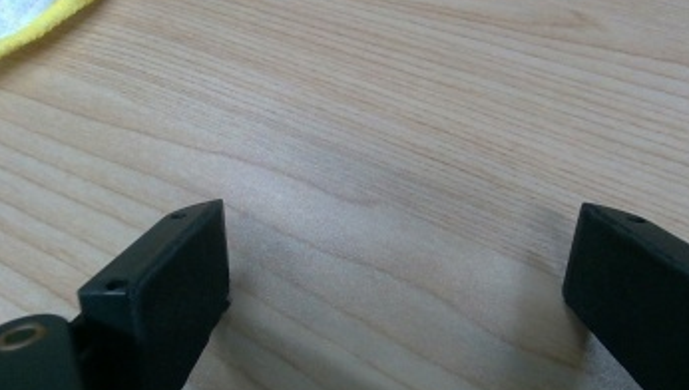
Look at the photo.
| depth reading for the point at (174, 118) | 12.7 centimetres |
| greater camera distance (the point at (150, 160), the point at (80, 341)) | the point at (150, 160) |
| closer to camera (the point at (632, 223) vs the point at (544, 116)) | the point at (632, 223) |
| estimated depth of the point at (32, 215) | 11.2 centimetres |
| estimated 3D distance, the point at (174, 118) to the point at (80, 341) | 7.8 centimetres |
| the point at (630, 353) camera depth | 7.1 centimetres |
